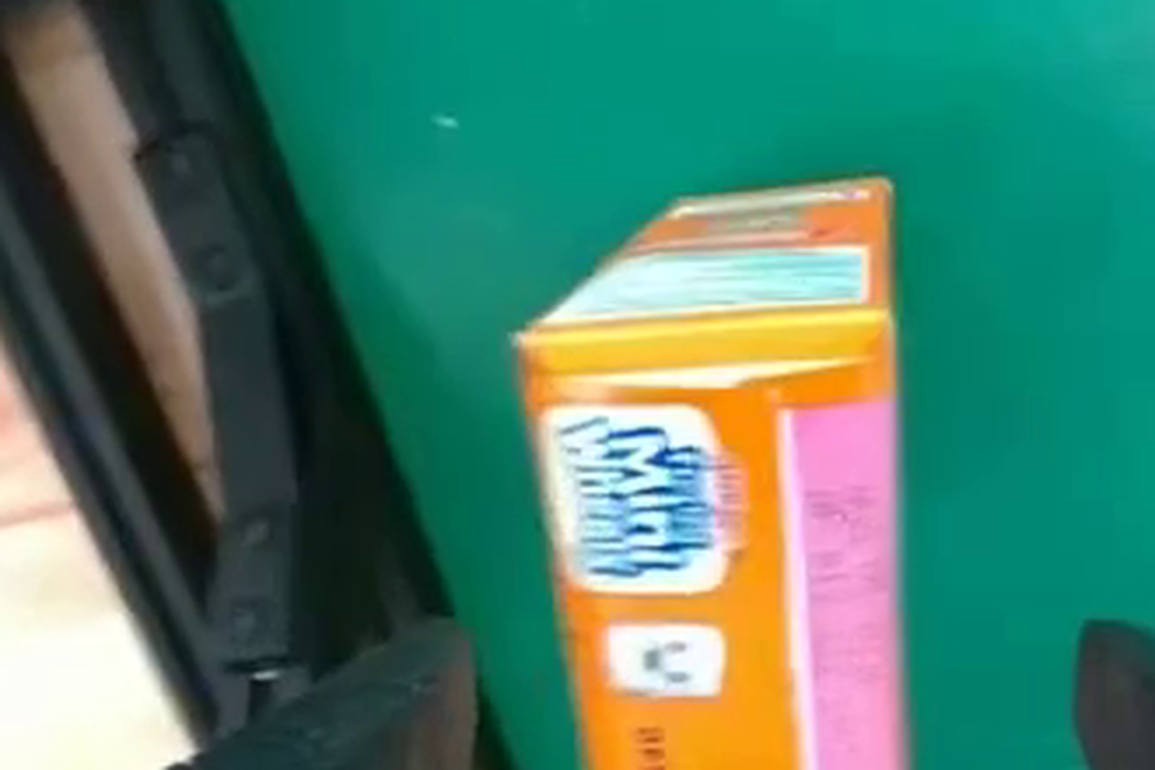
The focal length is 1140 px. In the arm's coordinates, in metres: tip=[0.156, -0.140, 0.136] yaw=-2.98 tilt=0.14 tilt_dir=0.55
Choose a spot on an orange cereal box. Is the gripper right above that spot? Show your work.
Orange cereal box: at (719, 530)
Where the gripper would land: (787, 587)
Offset right in the picture ≈ -0.007 m
Offset up in the picture ≈ 0.007 m
Picture right, in the arm's axes = (cos(yaw), sin(yaw)) = (cos(-2.98), sin(-2.98)) = (-0.987, -0.161)
Picture up, in the arm's axes = (-sin(yaw), cos(yaw)) = (0.161, -0.987)
Move = offset right * picture right + offset up * picture up = -0.007 * (-0.987, -0.161) + 0.007 * (0.161, -0.987) = (0.008, -0.006) m
Target = tip + move = (0.156, -0.140) + (0.008, -0.006) = (0.164, -0.146) m
Length of the move = sqrt(0.008^2 + (-0.006)^2) = 0.010 m
Lined up (within 0.02 m)? 0.010 < 0.02, so yes
